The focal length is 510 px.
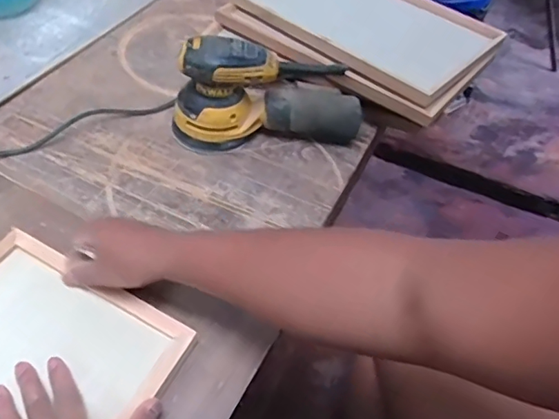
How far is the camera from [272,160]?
0.715 m

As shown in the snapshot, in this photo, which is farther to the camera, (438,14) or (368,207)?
(368,207)

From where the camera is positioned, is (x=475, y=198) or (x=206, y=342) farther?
(x=475, y=198)

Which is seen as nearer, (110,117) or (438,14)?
(110,117)

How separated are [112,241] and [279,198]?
256mm

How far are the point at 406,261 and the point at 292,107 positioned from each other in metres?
0.390

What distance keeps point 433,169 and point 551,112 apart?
2.462 feet

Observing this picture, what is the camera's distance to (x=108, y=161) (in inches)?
26.63

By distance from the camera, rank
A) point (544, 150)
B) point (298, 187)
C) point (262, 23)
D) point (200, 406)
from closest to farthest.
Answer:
point (200, 406), point (298, 187), point (262, 23), point (544, 150)

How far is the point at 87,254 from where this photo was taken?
1.638 feet

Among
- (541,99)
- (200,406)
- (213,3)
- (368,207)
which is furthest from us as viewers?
(541,99)

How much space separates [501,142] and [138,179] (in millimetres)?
2044

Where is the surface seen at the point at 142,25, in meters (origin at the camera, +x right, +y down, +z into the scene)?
(-0.251, -0.338, 0.909)

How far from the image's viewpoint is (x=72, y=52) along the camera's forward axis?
0.822 meters

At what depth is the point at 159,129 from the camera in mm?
727

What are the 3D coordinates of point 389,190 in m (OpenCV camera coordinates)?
(0.450, -0.079, 2.151)

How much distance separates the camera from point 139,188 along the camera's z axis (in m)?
0.649

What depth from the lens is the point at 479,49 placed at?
878 millimetres

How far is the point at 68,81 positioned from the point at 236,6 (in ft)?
1.005

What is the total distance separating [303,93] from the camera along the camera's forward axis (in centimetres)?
71.4

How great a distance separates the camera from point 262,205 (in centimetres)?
66.2

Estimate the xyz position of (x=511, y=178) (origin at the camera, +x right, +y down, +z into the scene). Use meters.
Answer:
(0.956, -0.131, 2.212)

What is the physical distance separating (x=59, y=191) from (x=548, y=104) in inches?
100.41
